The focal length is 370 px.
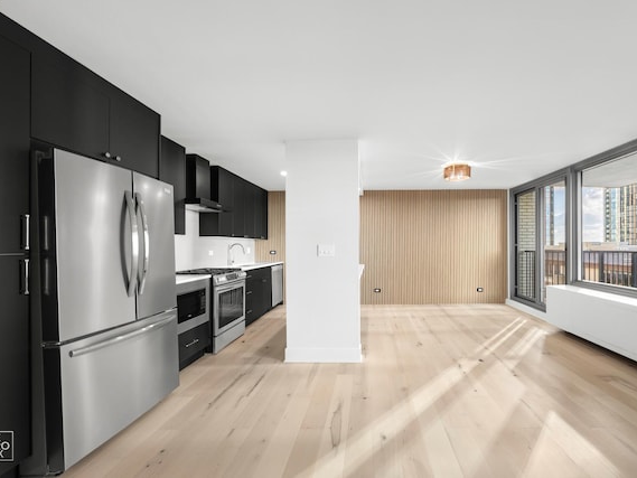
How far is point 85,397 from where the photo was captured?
83.5 inches

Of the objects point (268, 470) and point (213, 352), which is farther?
point (213, 352)

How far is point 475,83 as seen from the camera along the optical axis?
103 inches

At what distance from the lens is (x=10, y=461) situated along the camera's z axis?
6.03ft

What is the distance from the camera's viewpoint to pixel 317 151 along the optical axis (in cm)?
395

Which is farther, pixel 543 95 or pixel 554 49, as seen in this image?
pixel 543 95

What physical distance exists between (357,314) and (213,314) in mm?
1600

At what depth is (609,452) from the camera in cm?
218

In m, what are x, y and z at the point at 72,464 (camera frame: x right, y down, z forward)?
(-1.32, 1.21, 2.04)

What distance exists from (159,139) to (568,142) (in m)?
4.25

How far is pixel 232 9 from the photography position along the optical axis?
182 cm

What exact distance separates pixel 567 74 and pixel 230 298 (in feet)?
13.0

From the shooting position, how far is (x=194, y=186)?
4.52 metres

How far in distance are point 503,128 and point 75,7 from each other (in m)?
3.47

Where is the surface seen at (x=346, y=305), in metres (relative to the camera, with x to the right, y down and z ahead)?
(0.30, 0.70, 3.94)

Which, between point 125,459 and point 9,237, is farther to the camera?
point 125,459

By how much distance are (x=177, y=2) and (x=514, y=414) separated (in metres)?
3.29

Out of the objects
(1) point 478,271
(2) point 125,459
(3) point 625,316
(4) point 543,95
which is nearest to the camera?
(2) point 125,459

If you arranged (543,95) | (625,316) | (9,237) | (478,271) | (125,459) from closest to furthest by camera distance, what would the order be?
(9,237)
(125,459)
(543,95)
(625,316)
(478,271)

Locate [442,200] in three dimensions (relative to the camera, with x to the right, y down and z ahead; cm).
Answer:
(254, -78, 761)

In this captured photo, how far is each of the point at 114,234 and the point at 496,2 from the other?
8.01ft

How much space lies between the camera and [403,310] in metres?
6.89

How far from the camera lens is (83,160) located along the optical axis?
2.16 meters
